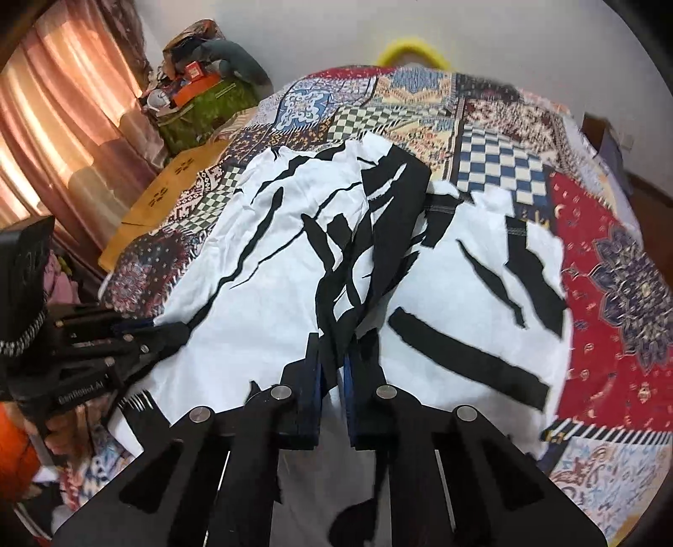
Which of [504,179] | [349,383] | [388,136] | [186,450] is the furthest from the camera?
[388,136]

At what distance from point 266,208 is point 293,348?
0.113 meters

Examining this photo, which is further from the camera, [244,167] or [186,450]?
[244,167]

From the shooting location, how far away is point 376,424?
0.068m

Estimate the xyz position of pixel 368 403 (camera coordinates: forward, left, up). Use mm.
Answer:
(77, -13, -40)

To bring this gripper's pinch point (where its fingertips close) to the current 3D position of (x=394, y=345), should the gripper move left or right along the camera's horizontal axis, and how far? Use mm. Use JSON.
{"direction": "right", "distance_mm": 31}

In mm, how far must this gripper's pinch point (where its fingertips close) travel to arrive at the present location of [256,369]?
42

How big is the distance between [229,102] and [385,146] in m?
1.532

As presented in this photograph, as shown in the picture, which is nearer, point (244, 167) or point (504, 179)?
point (504, 179)

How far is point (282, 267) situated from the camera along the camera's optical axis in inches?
6.50

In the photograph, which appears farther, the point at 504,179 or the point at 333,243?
the point at 504,179

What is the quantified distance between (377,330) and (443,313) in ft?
0.113

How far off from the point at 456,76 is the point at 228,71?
4.467ft

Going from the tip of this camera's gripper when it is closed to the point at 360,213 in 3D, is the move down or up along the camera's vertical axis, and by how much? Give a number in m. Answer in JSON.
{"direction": "up", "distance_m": 0.075}

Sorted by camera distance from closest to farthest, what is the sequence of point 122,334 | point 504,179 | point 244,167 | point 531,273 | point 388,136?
point 531,273
point 122,334
point 504,179
point 388,136
point 244,167

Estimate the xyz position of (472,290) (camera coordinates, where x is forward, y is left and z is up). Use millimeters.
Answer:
(121, -75, -6)

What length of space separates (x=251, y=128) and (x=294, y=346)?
0.598 metres

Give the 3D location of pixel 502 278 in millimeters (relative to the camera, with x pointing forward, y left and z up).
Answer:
(119, -94, 1)

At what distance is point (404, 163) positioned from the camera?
16.0cm

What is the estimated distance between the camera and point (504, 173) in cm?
18.1

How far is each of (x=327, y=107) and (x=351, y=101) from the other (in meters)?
0.054

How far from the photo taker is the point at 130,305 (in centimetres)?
30.6

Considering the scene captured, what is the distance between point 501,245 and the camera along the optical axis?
0.129 m

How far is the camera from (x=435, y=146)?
9.13 inches

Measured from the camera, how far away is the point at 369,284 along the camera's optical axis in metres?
0.128

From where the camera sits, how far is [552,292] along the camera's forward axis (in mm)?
102

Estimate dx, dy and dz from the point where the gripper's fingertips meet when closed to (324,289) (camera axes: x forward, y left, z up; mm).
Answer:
(9, 4, 31)
